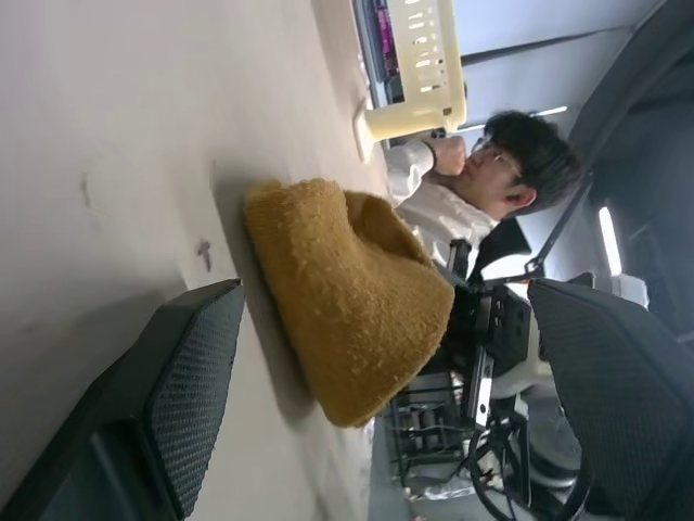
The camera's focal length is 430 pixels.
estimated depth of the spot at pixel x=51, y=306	2.5 inches.
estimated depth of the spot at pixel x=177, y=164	4.1 inches.
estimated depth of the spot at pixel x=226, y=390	3.5 inches.
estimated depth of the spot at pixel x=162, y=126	4.0 inches.
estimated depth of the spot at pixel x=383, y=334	5.6 inches.
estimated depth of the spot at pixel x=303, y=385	6.4 inches.
